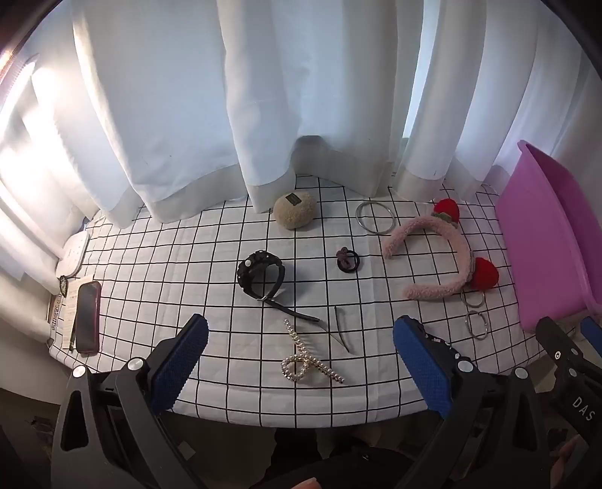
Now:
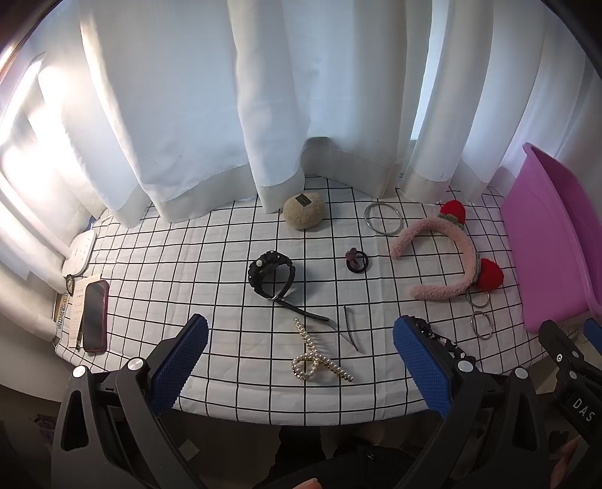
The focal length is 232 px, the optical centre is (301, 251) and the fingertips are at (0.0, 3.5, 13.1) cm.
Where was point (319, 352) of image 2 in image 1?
[309, 354]
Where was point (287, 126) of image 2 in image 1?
[276, 125]
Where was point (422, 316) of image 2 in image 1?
[415, 317]
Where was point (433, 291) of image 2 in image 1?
[426, 290]
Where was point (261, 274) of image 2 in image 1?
[250, 274]
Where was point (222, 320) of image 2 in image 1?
[212, 321]
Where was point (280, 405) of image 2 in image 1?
[270, 407]
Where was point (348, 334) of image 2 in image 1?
[339, 335]
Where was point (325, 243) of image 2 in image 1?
[315, 243]
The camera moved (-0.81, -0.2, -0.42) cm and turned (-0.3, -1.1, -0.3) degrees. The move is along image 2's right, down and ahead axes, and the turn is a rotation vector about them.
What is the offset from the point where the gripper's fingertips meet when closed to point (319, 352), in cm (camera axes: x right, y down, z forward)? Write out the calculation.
Match in image 1: (309, 354)
Lens distortion: small
With the camera's turn undone = (309, 354) rotated by (0.3, 1.1, 0.3) degrees = (313, 353)
Disparity in x = 313 - 319 = -6 px, too small to triangulate
Estimated depth ≈ 28.9 cm
Right of the camera ≈ 2.5 cm
Down from the camera ≈ 13.5 cm
Offset = (right, down, depth) - fingertips = (2.5, 13.5, 28.9) - (0.0, 3.5, 13.1) = (2.5, 10.0, 15.8) cm
Between the fingers? no
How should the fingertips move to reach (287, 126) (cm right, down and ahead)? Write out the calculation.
Match in image 1: (276, 125)
Lens distortion: too large to triangulate
Estimated depth ≈ 29.3 cm
Right of the camera ≈ -1.9 cm
Down from the camera ≈ -17.7 cm
Offset = (right, down, depth) - fingertips = (-1.9, -17.7, 29.3) - (0.0, 3.5, 13.1) = (-1.9, -21.2, 16.2) cm
Between the fingers? no
